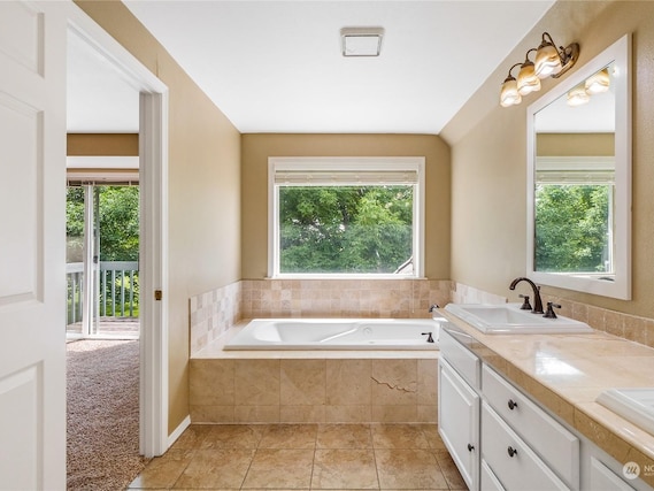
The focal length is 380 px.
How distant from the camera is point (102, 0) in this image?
1660 mm

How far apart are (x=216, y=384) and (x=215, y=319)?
610 mm

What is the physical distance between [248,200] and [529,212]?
266 cm

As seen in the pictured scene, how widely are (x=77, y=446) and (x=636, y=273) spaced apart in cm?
300

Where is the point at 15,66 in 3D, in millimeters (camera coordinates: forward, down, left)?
(1127, -520, 902)

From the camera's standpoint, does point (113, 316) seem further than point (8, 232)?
Yes

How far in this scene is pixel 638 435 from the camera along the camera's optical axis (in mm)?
700

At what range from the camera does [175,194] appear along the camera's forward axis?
2369 mm

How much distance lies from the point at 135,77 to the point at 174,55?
0.41 metres

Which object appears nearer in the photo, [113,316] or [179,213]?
[179,213]

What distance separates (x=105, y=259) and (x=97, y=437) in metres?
3.27

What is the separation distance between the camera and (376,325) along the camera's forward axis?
3.51m

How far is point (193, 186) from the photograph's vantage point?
105 inches

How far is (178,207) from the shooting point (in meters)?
2.42

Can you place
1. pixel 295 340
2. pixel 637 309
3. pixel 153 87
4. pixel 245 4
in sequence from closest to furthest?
pixel 637 309
pixel 245 4
pixel 153 87
pixel 295 340

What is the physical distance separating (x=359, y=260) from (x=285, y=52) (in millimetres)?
2241

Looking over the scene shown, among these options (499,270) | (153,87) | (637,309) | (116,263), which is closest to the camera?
(637,309)

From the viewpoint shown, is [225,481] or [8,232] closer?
[8,232]

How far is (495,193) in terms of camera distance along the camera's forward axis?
2692 mm

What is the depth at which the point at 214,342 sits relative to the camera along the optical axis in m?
3.00

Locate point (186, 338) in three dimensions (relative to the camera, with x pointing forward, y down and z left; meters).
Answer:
(2.55, 0.62, 0.93)

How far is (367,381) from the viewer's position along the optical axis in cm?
258

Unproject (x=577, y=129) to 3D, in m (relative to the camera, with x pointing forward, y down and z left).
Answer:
(1.71, -0.54, -1.16)
